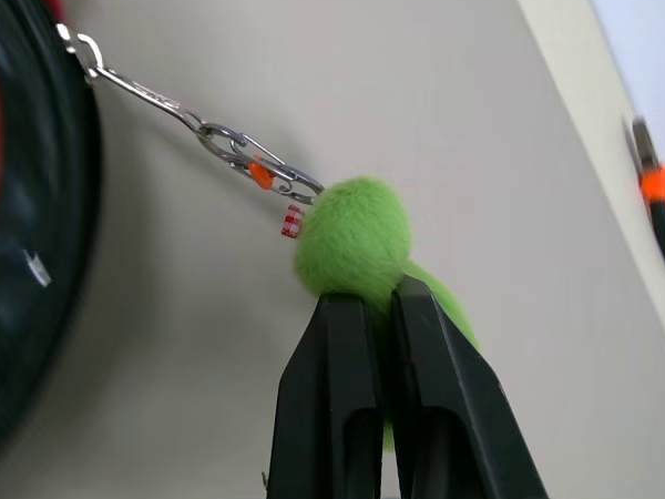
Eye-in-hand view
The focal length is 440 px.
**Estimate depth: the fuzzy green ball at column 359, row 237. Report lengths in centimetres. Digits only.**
8.4

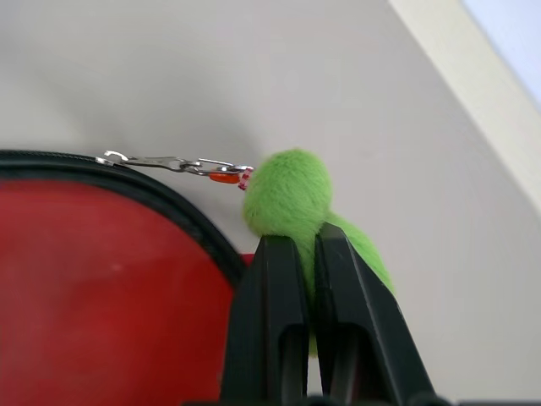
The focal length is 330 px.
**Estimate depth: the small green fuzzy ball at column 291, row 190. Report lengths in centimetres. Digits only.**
8.6

